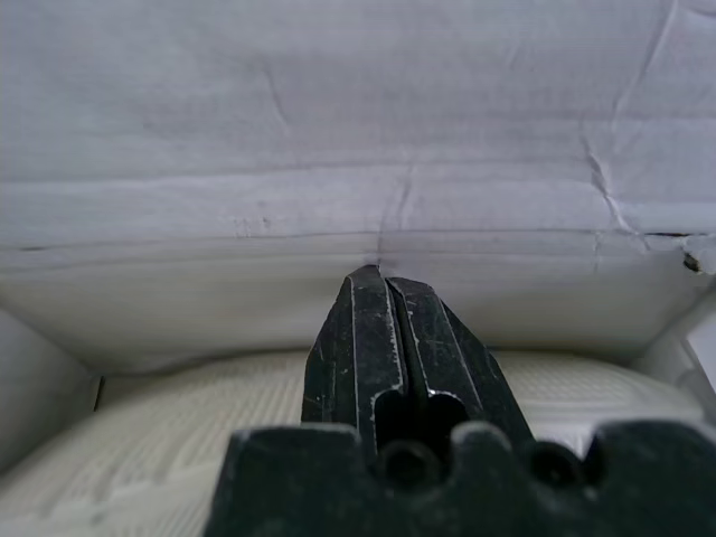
point (x=75, y=282) depth:
11.1 cm.
point (x=215, y=389) camera range:
13.0 cm.
lens-to-point (x=185, y=294) distance:
11.6 cm.
depth of point (x=169, y=421):
12.1 cm.
point (x=593, y=41) camera depth:
6.7 cm.
point (x=335, y=331) camera distance:
7.4 cm.
line length point (x=75, y=282) to point (x=185, y=294):
2.7 cm.
real distance point (x=593, y=41) to point (x=169, y=421):
12.9 cm.
